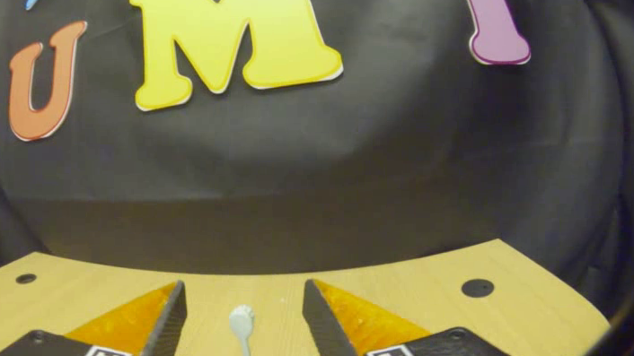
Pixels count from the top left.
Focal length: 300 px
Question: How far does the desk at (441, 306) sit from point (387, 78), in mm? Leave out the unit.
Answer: 372

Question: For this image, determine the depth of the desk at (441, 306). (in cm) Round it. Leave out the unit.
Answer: 34

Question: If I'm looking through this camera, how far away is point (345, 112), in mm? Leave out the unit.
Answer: 407

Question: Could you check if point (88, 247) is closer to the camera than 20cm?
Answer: No.

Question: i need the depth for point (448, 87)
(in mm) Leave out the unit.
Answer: 388

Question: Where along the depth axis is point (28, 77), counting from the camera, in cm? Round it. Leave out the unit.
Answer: 36

